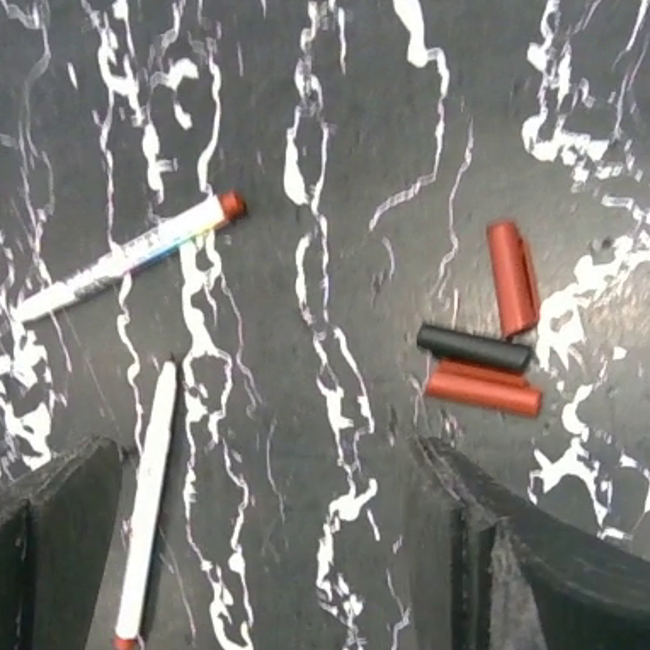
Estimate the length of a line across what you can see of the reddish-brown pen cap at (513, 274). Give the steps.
Real size ≈ 4.2 cm
Endpoints: (505, 219), (522, 332)
Apparent size = √((522 − 505)² + (332 − 219)²) = 114 px
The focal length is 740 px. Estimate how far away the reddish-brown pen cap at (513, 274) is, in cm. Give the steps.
Distance = focal length × real size ÷ apparent size = 740 × 4.2 ÷ 114 = 27.3 cm
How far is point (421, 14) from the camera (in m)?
0.295
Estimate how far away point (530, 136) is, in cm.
27.7
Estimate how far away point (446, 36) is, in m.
0.291
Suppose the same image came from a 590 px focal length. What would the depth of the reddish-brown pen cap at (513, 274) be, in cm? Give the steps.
Distance = focal length × real size ÷ apparent size = 590 × 4.2 ÷ 114 = 21.7 cm
